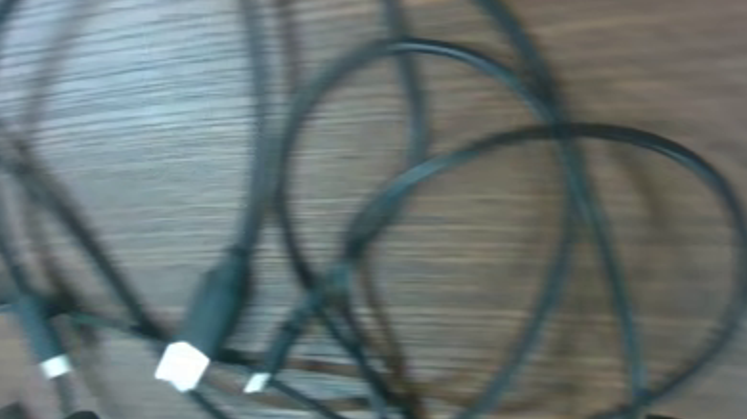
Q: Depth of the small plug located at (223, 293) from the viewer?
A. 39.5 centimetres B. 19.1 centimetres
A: B
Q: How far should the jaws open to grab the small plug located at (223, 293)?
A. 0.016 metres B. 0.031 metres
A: A
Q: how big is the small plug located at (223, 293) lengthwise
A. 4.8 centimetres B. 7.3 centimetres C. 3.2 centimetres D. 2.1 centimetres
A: A
